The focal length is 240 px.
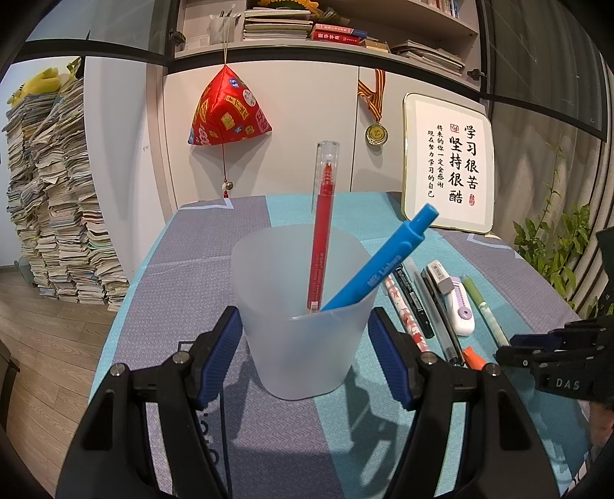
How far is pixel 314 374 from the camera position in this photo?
11.0cm

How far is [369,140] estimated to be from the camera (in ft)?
1.919

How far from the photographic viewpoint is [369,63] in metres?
0.488

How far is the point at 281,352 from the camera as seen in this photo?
9.5cm

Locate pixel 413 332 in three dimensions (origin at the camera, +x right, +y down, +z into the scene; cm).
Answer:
(8.8, 6.8, 17.4)

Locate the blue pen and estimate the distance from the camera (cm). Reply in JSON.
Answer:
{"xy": [383, 268], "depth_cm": 8.2}

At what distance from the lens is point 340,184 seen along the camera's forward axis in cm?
65.7

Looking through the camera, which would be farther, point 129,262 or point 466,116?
point 129,262

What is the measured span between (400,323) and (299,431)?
12.5cm

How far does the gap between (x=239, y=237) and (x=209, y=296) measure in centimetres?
11.3

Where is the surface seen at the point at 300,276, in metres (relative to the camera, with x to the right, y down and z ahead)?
(-0.005, 0.016, 0.142)

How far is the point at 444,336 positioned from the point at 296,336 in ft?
0.514

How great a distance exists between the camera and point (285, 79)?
18.48 inches

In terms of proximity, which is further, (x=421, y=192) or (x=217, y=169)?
(x=217, y=169)

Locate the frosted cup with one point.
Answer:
[301,318]

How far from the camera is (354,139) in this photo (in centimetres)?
58.8

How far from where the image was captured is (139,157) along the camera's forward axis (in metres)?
0.446

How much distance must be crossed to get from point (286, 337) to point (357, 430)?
0.304 feet

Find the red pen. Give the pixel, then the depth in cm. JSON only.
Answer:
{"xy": [322, 238], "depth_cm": 12.9}
